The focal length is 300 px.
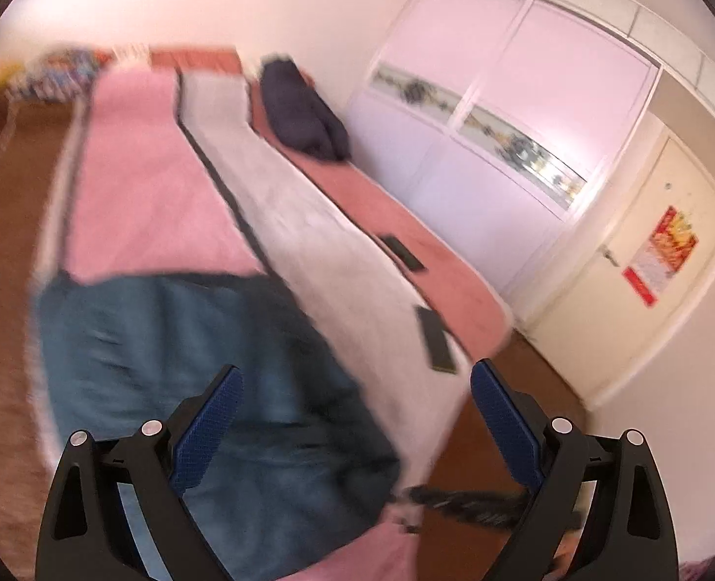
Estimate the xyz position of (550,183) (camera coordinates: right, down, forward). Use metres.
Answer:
(1.034, -0.574, 1.303)

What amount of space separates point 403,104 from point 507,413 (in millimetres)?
2132

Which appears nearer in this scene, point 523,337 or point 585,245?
point 585,245

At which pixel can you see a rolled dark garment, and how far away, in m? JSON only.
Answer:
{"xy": [303, 115], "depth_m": 1.094}

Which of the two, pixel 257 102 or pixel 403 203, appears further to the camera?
pixel 403 203

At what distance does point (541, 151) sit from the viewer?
4.223 ft

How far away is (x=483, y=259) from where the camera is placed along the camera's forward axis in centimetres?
168.2

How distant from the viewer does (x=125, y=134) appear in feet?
2.060

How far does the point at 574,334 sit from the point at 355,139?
7.289 ft

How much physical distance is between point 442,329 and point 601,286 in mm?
1866

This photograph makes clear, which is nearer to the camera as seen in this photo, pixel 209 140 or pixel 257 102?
pixel 209 140

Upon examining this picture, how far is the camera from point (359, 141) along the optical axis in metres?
2.010

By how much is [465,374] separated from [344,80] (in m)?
2.098

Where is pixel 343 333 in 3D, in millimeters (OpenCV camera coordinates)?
(-24, 73, 513)

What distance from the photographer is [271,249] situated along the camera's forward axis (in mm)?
578

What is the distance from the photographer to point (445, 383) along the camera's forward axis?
1.777ft

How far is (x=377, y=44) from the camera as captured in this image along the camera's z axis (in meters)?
1.661

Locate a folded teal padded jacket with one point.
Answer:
(205, 365)

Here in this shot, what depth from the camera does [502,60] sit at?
1.250 metres
